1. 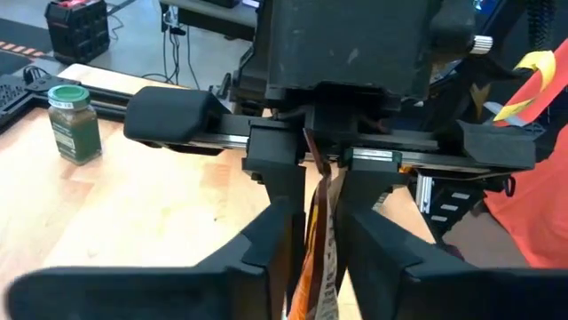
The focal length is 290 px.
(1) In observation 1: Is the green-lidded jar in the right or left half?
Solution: Left
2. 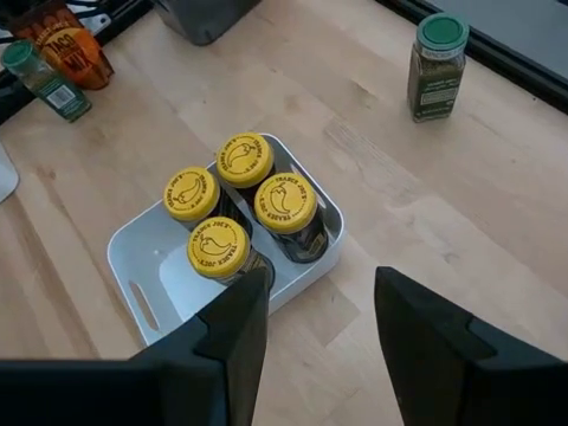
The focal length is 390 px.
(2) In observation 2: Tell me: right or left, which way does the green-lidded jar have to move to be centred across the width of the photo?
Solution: Right
